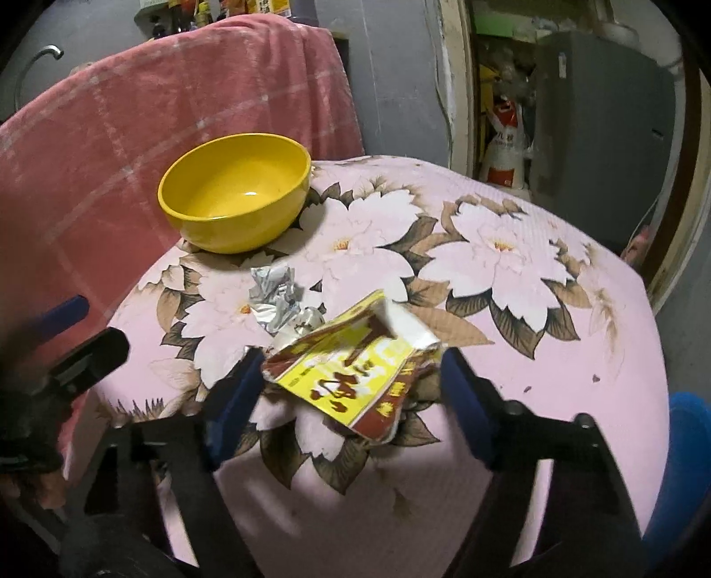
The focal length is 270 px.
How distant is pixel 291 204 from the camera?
20.0 cm

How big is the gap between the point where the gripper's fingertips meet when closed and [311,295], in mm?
73

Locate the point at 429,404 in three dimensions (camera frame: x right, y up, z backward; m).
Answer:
(0.042, -0.065, -0.131)

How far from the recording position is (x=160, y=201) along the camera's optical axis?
0.17 metres

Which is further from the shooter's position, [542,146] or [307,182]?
[542,146]

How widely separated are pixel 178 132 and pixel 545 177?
48.61 inches

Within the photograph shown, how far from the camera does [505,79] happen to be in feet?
3.02

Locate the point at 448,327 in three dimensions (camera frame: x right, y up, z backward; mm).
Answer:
(59, -27, -156)

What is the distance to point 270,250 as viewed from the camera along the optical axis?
22.4 centimetres

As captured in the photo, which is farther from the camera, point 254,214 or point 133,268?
point 133,268

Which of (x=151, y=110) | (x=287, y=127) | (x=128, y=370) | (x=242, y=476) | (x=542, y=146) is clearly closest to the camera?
(x=242, y=476)

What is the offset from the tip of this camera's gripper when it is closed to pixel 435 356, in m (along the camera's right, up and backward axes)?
(0.044, -0.003, -0.009)

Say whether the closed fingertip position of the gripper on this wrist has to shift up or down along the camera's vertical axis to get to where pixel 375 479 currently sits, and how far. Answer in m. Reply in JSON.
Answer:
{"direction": "down", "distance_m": 0.056}

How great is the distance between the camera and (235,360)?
0.505 ft

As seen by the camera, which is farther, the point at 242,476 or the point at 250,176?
the point at 250,176

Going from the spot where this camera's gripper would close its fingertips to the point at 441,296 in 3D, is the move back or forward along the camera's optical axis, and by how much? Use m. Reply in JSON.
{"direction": "forward", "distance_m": 0.039}

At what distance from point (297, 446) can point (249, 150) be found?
0.888ft

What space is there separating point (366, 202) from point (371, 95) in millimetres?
437

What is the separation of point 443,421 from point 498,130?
1465 mm

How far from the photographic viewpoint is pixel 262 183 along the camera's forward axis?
0.872 feet

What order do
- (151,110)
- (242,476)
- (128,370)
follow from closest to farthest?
(242,476) → (128,370) → (151,110)

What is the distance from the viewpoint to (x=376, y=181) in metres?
0.25

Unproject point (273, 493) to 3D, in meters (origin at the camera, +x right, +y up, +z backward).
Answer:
(-0.036, -0.100, -0.097)

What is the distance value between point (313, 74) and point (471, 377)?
0.47 meters

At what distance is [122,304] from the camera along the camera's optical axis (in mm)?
188

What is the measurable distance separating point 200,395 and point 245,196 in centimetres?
20.7

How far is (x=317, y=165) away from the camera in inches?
12.12
